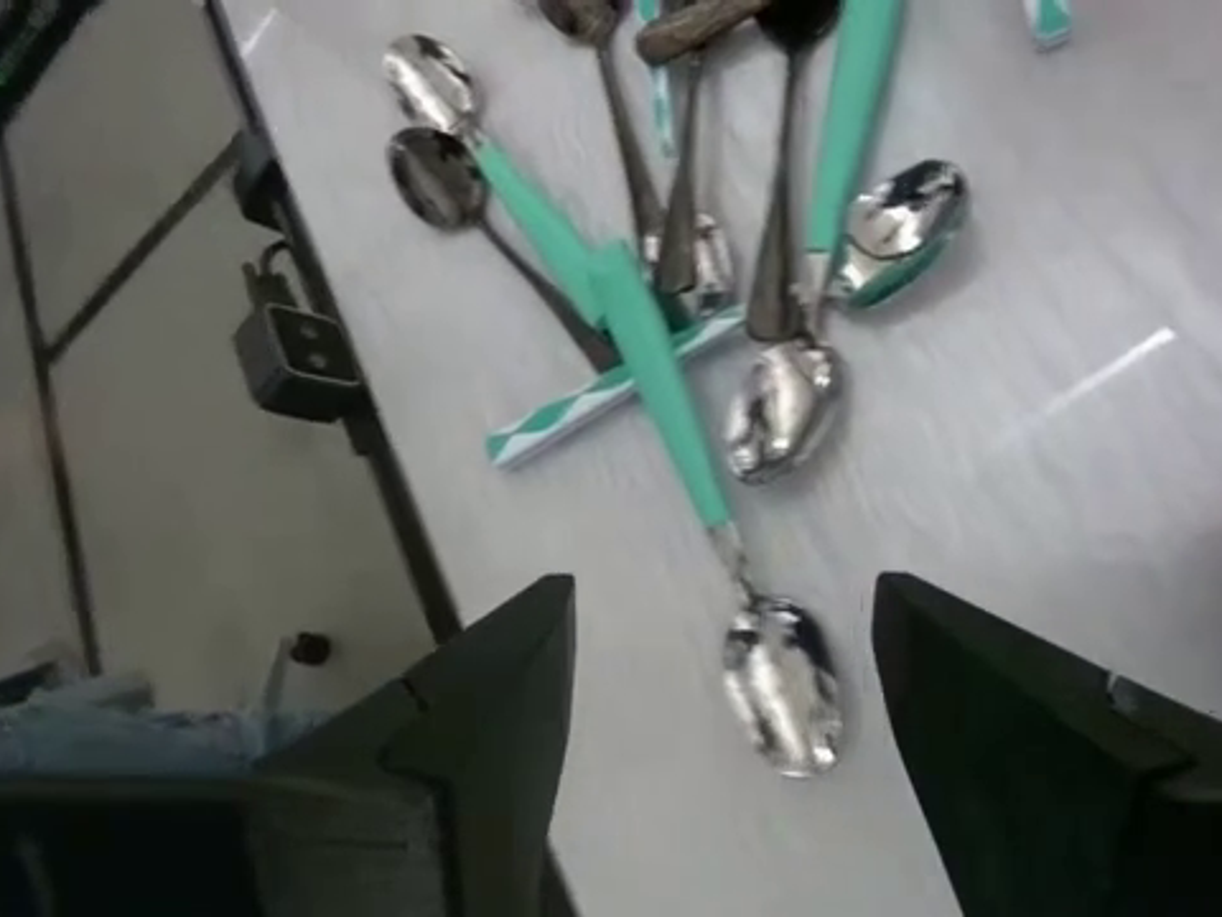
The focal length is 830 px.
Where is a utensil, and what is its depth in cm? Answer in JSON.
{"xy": [777, 661], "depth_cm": 26.7}
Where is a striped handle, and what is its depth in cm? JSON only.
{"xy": [568, 411], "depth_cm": 32.2}
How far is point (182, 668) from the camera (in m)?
1.759
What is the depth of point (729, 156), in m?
0.317
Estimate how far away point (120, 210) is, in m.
2.159
